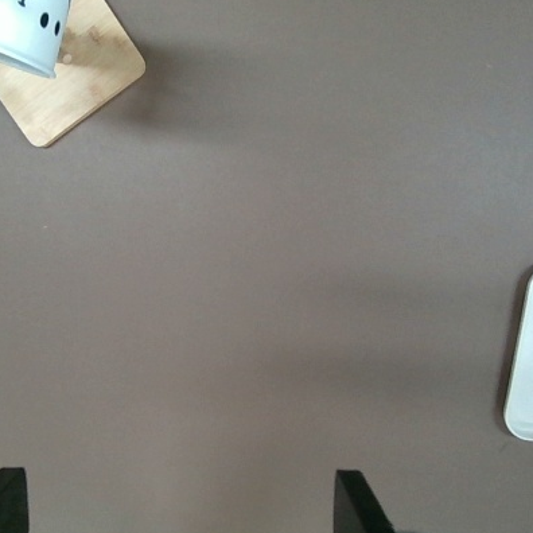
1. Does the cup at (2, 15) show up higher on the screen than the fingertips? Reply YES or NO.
YES.
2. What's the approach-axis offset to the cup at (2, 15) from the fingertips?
Still 18.0 centimetres.
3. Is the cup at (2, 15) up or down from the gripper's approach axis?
It's up.
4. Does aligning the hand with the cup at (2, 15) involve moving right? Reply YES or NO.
NO
